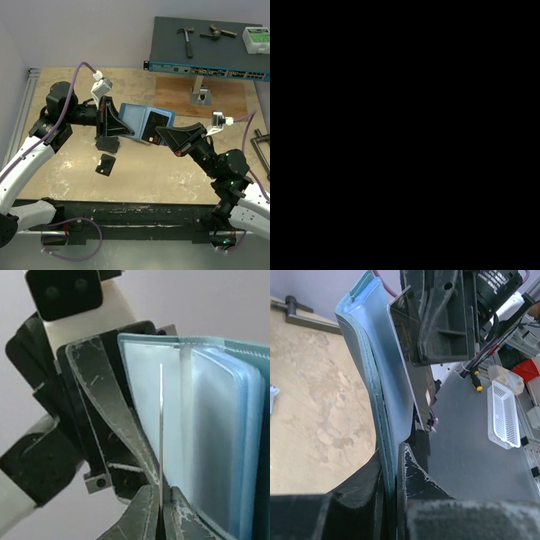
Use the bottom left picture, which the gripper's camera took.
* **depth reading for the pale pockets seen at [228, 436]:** 11.7 centimeters
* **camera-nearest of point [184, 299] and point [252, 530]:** Point [252, 530]
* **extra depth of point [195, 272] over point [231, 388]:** 68.8 centimeters
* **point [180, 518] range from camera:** 10.7 centimeters
